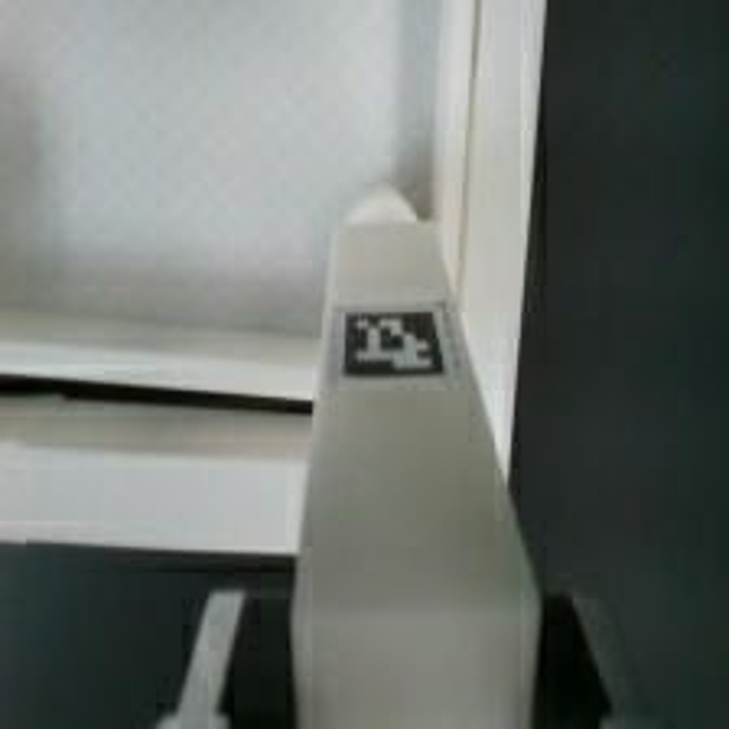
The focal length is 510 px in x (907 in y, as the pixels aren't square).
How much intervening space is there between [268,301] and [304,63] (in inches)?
2.07

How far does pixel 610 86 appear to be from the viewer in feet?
0.651

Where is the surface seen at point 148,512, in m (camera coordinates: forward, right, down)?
(0.184, -0.079, 0.031)

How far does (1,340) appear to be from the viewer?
0.183 metres

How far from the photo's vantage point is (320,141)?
0.194 m

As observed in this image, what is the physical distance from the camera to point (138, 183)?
0.635 ft

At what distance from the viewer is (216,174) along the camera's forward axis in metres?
0.195

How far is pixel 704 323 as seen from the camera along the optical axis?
0.708ft

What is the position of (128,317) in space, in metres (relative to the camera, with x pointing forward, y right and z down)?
(0.201, -0.094, -0.009)

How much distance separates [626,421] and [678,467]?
28 mm

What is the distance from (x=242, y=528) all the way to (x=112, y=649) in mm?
84

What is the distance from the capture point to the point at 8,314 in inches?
7.79

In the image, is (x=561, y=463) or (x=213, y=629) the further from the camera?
(x=561, y=463)

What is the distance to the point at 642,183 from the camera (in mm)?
205

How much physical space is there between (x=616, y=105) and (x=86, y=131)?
200 millimetres

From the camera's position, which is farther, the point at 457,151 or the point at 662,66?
the point at 662,66

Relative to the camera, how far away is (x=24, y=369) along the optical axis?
183mm

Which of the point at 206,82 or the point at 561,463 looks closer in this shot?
the point at 206,82

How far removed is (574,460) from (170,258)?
17.2 cm

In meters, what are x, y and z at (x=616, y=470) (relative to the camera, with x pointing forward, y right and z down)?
(0.222, 0.106, 0.027)

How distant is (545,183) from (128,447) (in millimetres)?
166

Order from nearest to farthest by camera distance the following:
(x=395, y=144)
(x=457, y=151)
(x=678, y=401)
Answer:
1. (x=457, y=151)
2. (x=395, y=144)
3. (x=678, y=401)

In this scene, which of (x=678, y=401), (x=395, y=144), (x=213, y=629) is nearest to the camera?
(x=213, y=629)
